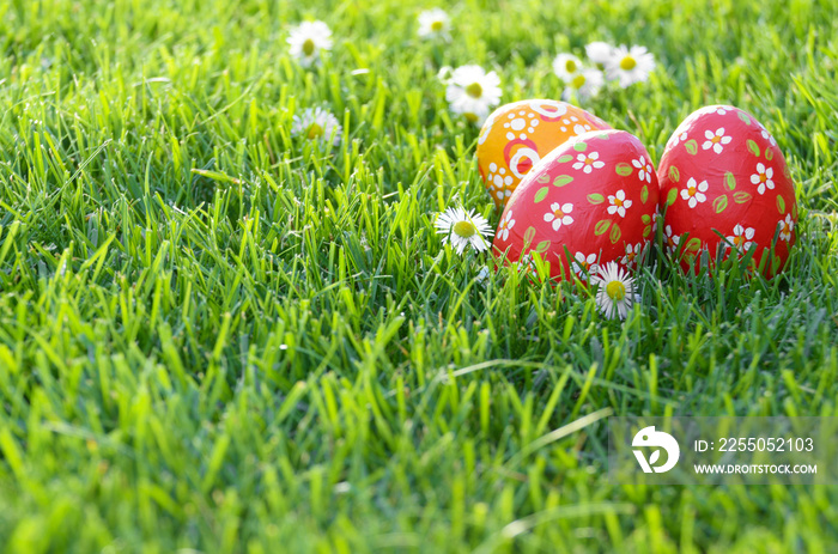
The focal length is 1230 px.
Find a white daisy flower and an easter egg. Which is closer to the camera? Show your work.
White daisy flower: pixel (473, 92), depth ~ 51.3 cm
Easter egg: pixel (727, 192), depth ~ 40.0 cm
Depths: 40.0 < 51.3
Answer: easter egg
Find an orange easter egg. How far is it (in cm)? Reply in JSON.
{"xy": [526, 140], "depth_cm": 43.4}
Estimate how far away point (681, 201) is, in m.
0.41
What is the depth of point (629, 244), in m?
0.40
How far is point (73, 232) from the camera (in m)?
0.41
